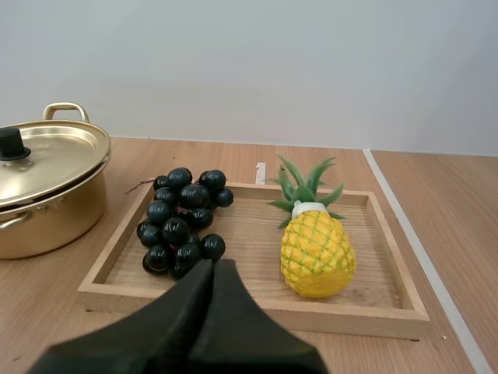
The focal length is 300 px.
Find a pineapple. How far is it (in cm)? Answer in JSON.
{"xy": [317, 252], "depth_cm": 21.3}
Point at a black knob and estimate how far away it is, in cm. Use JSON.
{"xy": [12, 149], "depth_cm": 27.9}
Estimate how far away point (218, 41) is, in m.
0.409
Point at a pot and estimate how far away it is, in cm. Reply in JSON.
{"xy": [54, 160], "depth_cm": 28.9}
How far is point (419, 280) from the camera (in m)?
0.272
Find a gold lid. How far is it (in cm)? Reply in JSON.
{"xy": [68, 148], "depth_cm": 31.5}
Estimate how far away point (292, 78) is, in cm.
42.9
